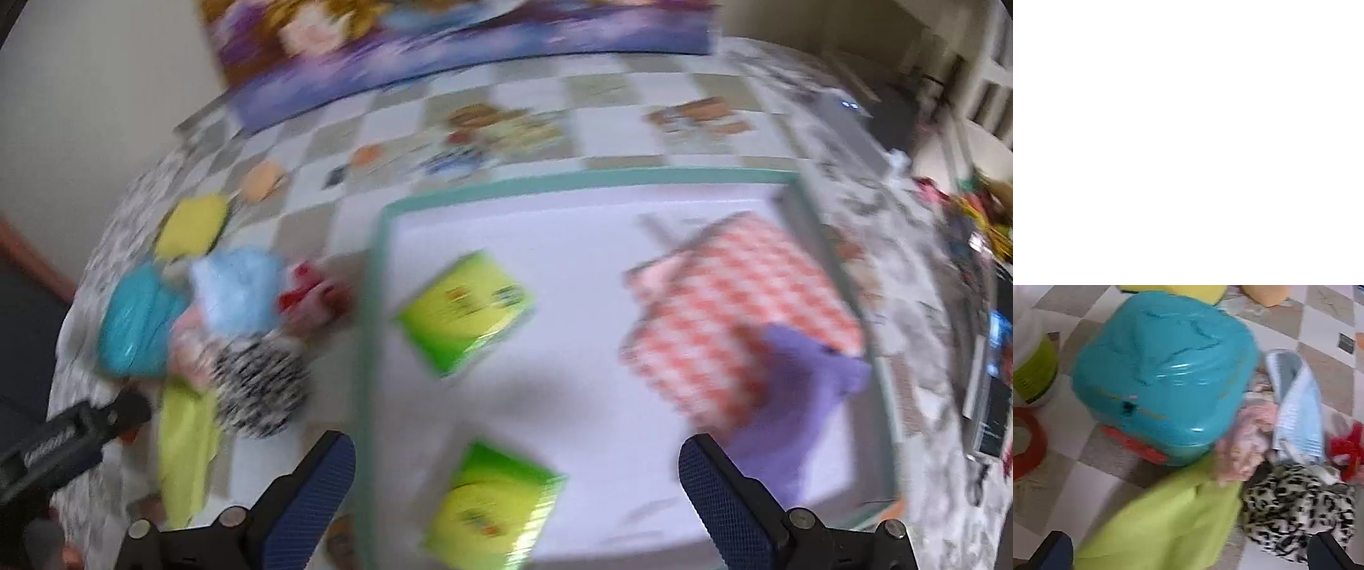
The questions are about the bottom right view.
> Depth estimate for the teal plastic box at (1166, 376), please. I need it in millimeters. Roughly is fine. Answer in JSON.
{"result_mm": 126}
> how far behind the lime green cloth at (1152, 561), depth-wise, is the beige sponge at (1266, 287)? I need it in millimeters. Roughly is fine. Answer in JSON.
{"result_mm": 98}
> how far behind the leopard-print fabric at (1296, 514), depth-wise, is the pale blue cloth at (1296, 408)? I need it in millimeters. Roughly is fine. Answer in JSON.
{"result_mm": 24}
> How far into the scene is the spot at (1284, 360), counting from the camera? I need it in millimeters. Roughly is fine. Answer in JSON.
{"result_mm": 174}
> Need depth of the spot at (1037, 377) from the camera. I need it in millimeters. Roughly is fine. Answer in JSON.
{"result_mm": 180}
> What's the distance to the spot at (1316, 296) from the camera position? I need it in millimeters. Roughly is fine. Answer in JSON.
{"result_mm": 292}
